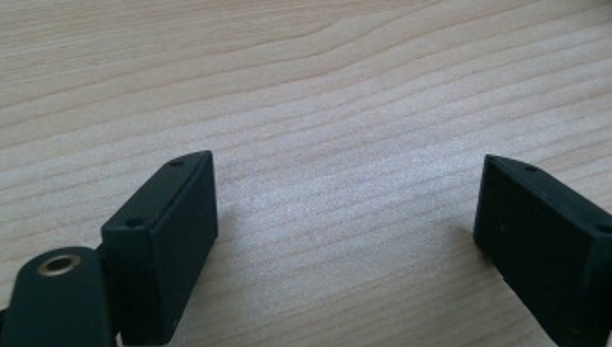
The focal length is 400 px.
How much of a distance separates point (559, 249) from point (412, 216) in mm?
47

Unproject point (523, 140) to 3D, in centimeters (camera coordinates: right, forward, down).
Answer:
(6.8, 12.4, -1.0)

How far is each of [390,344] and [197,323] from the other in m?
0.048

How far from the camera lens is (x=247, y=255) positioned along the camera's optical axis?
11.0 centimetres

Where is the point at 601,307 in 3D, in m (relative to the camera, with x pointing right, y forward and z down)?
(0.048, 0.066, 0.022)

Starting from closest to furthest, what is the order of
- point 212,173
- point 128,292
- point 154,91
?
point 128,292 < point 212,173 < point 154,91

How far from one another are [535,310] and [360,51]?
9.7 centimetres

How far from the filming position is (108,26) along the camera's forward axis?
14.5 centimetres

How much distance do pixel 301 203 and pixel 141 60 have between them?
0.077m

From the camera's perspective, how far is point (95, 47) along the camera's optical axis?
5.56 inches

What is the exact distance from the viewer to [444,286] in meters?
0.106

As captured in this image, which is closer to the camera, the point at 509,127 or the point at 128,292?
the point at 128,292

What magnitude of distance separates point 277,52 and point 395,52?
0.042 metres

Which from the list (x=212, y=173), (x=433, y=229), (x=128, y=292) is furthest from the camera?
(x=433, y=229)

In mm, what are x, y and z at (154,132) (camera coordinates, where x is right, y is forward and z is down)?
(-47, 126, -13)

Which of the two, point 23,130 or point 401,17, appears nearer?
point 23,130

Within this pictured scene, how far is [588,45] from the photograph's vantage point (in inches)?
5.55

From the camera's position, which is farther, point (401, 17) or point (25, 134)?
point (401, 17)

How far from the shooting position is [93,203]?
0.116 metres

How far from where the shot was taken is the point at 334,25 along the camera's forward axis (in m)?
0.146

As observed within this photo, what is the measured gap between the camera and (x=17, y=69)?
13.7 centimetres

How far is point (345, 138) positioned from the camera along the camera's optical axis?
0.411ft

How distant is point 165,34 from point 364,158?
0.279ft
